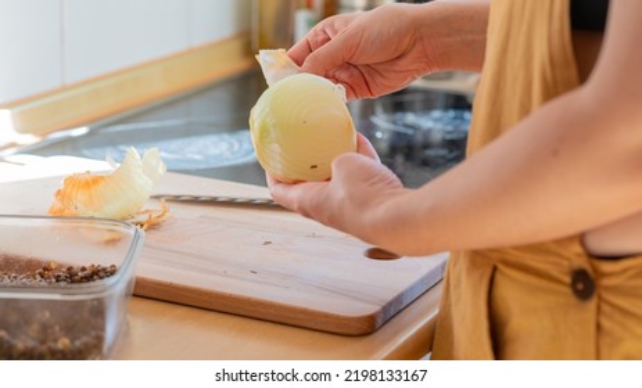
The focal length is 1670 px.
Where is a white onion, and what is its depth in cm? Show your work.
Position in the image: (301, 128)
Opposite edges: (280, 179), (322, 78)
Size in the image = √((322 − 280)² + (179 − 78)²) = 109 px
True size ≈ 8.5 cm
Distance = focal length × true size ÷ size in the image = 1670 × 8.5 ÷ 109 = 130.2 cm
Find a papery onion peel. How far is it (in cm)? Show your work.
Position in the image: (111, 189)
Opposite edges: (49, 209), (165, 171)
Size in the image = √((165 − 49)² + (209 − 171)²) = 122 px
True size ≈ 10.4 cm
Distance = focal length × true size ÷ size in the image = 1670 × 10.4 ÷ 122 = 142.4 cm
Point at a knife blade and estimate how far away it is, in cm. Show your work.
Position in the image: (219, 200)
Opposite edges: (151, 196), (284, 208)
Size in the image = √((284 − 151)² + (208 − 196)²) = 134 px
True size ≈ 12.0 cm
Distance = focal length × true size ÷ size in the image = 1670 × 12.0 ÷ 134 = 149.6 cm
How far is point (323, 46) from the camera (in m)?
1.382
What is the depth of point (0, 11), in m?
1.817
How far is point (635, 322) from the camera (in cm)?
114.5
